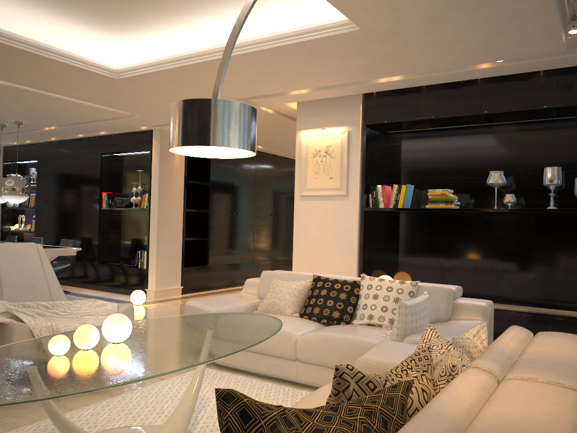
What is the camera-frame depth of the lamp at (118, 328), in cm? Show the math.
Opposite edges: (101, 328), (132, 328)
Physical span parallel to the image plane ≈ 15.3 cm
Span in pixels = 132 − 101 = 31 px
Focal length ≈ 500 px
Depth = focal length × physical span ÷ span in pixels = 500 × 15.3 ÷ 31 = 246.8 cm
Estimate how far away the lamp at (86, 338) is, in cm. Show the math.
Opposite edges: (73, 337), (99, 337)
Physical span parallel to the image plane ≈ 12.7 cm
Span in pixels = 99 − 73 = 26 px
Depth = focal length × physical span ÷ span in pixels = 500 × 12.7 ÷ 26 = 244.2 cm
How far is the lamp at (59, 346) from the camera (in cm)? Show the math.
Opposite edges: (47, 345), (70, 345)
Physical span parallel to the image plane ≈ 10.1 cm
Span in pixels = 70 − 47 = 23 px
Depth = focal length × physical span ÷ span in pixels = 500 × 10.1 ÷ 23 = 219.6 cm
